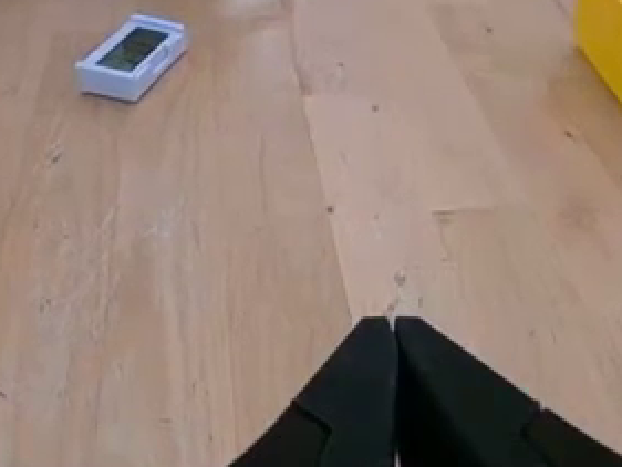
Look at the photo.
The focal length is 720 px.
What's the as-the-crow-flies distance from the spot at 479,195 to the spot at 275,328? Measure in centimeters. 12.1 cm.
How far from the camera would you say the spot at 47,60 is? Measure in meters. 0.409 m.
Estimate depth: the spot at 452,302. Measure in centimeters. 28.6 cm.
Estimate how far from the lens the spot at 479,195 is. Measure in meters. 0.333 m.
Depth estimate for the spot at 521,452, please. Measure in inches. 2.5 in.
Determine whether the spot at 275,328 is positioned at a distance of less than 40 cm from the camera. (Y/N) Y.
